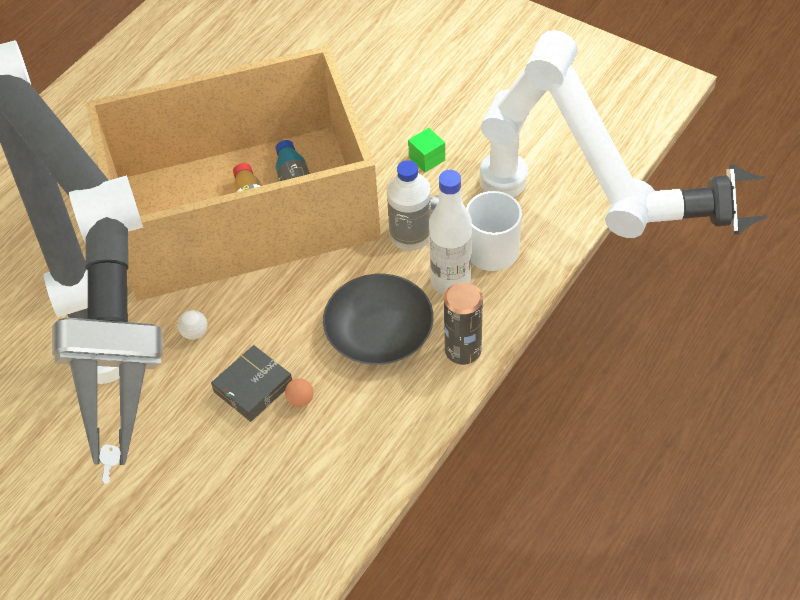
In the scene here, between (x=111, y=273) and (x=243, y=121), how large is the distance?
0.678 m

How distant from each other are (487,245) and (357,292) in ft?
0.668

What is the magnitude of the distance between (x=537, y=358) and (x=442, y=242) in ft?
3.472

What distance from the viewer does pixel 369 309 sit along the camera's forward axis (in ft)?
6.161

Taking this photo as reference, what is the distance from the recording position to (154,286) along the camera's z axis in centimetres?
189.2

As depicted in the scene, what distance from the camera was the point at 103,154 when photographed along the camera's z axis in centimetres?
185.3

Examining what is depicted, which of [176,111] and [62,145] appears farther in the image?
[176,111]

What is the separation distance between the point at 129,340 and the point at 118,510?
0.405 meters

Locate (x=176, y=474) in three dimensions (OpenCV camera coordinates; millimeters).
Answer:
(-304, 237, 1734)

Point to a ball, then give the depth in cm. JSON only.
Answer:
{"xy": [299, 392], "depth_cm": 176.0}

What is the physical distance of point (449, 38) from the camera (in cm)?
221.3

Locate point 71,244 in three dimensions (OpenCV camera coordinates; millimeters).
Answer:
(-423, -71, 1642)

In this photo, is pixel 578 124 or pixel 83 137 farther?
pixel 83 137

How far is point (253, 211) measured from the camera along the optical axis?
1.825m

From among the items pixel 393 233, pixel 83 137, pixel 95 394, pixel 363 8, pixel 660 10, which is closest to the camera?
pixel 95 394

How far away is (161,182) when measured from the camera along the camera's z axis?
6.691 ft

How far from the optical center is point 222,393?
1.783m

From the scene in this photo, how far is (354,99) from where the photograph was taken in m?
2.135

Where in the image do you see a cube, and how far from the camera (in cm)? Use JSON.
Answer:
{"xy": [427, 149], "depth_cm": 200.7}
